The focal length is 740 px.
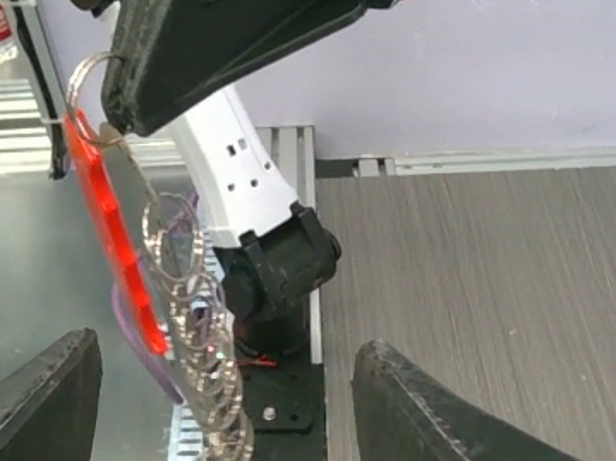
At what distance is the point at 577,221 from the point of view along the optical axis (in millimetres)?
769

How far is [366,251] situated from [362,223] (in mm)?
39

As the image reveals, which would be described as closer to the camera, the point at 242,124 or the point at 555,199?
the point at 242,124

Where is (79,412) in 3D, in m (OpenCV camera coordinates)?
(-0.041, 0.033, 0.130)

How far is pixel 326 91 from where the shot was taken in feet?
2.85

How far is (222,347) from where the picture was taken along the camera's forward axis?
206 millimetres

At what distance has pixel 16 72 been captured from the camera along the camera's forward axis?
39.43 inches

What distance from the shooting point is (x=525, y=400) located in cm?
62.1

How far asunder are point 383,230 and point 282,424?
249 millimetres

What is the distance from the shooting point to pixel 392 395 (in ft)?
0.37

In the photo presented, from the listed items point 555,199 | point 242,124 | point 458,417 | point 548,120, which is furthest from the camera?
point 548,120

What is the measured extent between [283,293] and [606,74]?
1.663 feet

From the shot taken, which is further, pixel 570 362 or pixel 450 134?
pixel 450 134

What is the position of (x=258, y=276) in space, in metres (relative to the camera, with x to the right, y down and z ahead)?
(-0.038, 0.035, 0.548)

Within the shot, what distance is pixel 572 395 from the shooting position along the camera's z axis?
624mm

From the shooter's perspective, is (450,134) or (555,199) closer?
(555,199)

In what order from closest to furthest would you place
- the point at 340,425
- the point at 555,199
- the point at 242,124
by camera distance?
the point at 242,124
the point at 340,425
the point at 555,199

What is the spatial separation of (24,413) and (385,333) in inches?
23.26

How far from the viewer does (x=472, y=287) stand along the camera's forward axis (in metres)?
0.71

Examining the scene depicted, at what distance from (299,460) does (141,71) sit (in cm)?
46.1

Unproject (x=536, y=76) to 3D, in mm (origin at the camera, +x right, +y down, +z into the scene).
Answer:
(251, -170, 858)

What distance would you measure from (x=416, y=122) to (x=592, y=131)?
0.683 ft

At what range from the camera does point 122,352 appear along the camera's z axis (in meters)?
0.66
